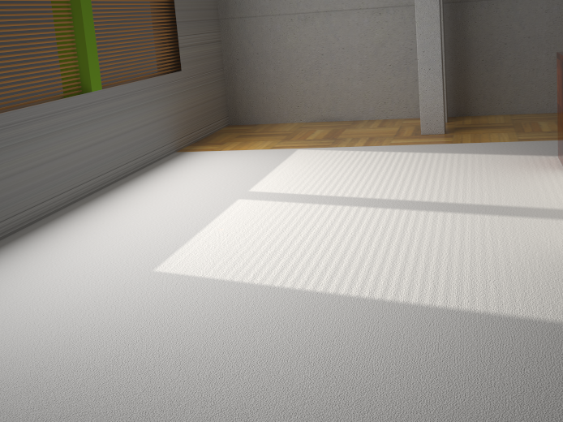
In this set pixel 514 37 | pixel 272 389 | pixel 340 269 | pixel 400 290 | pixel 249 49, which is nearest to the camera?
pixel 272 389

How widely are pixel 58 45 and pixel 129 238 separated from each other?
5.15 ft

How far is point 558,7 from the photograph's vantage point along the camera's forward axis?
248 inches

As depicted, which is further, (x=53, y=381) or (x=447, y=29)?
(x=447, y=29)

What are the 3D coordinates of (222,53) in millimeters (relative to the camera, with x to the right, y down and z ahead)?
(-601, -1598, 7243)

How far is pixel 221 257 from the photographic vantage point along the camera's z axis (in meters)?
3.38

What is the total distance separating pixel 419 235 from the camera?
3.42 m

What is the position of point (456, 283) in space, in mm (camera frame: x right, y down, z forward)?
(686, 284, 2816)

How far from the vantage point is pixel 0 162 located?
156 inches

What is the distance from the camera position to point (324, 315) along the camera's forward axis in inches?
104

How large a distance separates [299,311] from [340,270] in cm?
43

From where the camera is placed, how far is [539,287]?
2.70 meters

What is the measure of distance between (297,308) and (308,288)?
20 centimetres

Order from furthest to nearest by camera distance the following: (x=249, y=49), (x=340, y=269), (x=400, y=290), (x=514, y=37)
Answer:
1. (x=249, y=49)
2. (x=514, y=37)
3. (x=340, y=269)
4. (x=400, y=290)

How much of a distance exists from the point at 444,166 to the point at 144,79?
2742mm

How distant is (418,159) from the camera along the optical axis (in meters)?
5.07

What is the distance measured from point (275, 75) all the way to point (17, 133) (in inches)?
138

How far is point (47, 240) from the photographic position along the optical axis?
3902 millimetres

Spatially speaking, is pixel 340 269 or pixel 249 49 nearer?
pixel 340 269

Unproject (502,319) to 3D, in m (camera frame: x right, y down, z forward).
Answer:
(0.76, 0.37, 2.47)

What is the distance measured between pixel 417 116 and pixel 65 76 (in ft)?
11.6

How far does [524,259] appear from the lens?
300 centimetres

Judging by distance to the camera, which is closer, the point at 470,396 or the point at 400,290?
the point at 470,396
